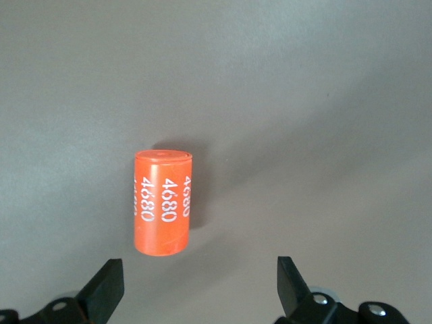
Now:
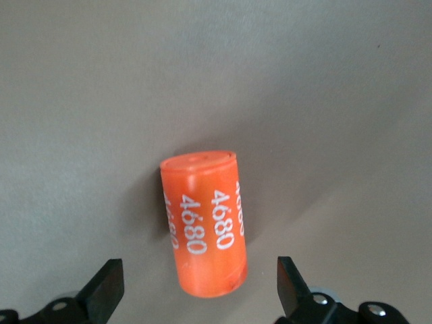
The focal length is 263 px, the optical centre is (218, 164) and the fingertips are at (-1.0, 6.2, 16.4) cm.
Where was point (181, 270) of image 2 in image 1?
[135, 231]
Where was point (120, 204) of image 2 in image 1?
[104, 176]
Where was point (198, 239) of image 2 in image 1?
[149, 210]
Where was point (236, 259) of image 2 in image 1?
[176, 232]
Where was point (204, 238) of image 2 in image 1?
[153, 211]
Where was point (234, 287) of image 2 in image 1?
[171, 253]
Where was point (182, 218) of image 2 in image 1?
[141, 193]
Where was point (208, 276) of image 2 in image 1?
[153, 240]
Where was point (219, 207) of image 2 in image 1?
[168, 191]
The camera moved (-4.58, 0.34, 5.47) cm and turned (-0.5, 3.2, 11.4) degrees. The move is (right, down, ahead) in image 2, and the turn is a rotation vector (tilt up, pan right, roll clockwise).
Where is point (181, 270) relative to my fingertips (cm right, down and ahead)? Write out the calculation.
Same point in image 1: (135, 231)
Lens distortion: small
Corrected for the turn = (135, 231) rotated by (0.5, -3.2, -11.4) degrees = (134, 247)
Disparity in x = 134 - 181 = -47 px
Pixels from centre = 134 - 218 = -84 px
Depth = (focal length * move right - pixels from centre * move ahead) / disparity = (263 * (-4.58) - (-84) * 5.47) / (-47) = (-1204.54 - (-459.48)) / (-47) = -745.06 / (-47) = 15.9 cm
Right of the camera = (x - centre x) * depth / focal length = (181 - 218) * 15.9 / 263 = -2.2 cm
Down from the camera = (y - centre y) * depth / focal length = (270 - 164) * 15.9 / 263 = 6.4 cm
Offset = (right, down, depth) - fingertips = (-2.2, 6.4, 15.9) - (-1.0, 6.2, 16.4) = (-1.2, 0.2, -0.5) cm
If I closed now, would that point be between the fingertips? yes
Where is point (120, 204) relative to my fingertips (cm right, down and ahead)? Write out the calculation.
Same point in image 1: (104, 176)
Lens distortion: small
Corrected for the turn = (104, 176) rotated by (0.5, -3.2, -11.4) degrees = (91, 198)
Disparity in x = 91 - 120 = -29 px
Pixels from centre = 91 - 218 = -127 px
Depth = (focal length * move right - pixels from centre * move ahead) / disparity = (263 * (-4.58) - (-127) * 5.47) / (-29) = (-1204.54 - (-694.69)) / (-29) = -509.85 / (-29) = 17.6 cm
Right of the camera = (x - centre x) * depth / focal length = (120 - 218) * 17.6 / 263 = -6.6 cm
Down from the camera = (y - centre y) * depth / focal length = (204 - 164) * 17.6 / 263 = 2.7 cm
Offset = (right, down, depth) - fingertips = (-6.6, 2.7, 17.6) - (-1.0, 6.2, 16.4) = (-5.6, -3.5, 1.2) cm
If I closed now, would that point be between the fingertips? no
